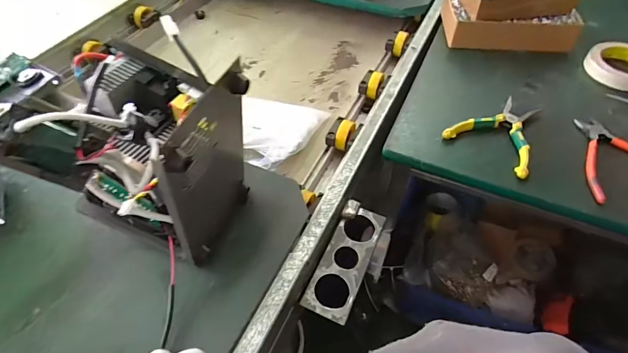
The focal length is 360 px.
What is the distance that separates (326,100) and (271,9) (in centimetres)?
35.0

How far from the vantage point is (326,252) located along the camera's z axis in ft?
1.474

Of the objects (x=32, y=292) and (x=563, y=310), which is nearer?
(x=32, y=292)

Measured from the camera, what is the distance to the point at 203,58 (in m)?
0.786

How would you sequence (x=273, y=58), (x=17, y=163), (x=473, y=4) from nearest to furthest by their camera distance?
1. (x=17, y=163)
2. (x=473, y=4)
3. (x=273, y=58)

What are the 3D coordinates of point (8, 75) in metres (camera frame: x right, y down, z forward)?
(-0.487, -0.162, 0.582)

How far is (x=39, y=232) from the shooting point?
43.5 cm

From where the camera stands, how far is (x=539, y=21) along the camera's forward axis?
1.982 feet

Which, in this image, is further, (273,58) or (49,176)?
(273,58)

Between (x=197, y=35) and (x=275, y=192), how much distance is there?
0.562 m

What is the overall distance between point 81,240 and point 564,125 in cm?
65.5

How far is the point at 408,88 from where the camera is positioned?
1.918 ft

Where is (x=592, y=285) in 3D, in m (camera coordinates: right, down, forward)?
(0.628, 0.245, 0.822)

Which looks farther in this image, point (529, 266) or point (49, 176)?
point (529, 266)

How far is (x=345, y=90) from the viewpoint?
699mm

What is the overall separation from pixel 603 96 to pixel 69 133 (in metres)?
0.675

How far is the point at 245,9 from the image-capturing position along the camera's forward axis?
89.1 cm

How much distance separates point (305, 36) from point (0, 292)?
69.5 centimetres

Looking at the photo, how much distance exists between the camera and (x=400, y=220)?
0.697 metres

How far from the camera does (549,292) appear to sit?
90.4 centimetres

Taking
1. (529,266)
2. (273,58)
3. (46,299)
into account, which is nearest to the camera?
(46,299)

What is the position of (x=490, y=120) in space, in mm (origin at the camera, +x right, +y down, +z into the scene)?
(247, -78, 509)

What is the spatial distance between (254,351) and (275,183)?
7.69 inches
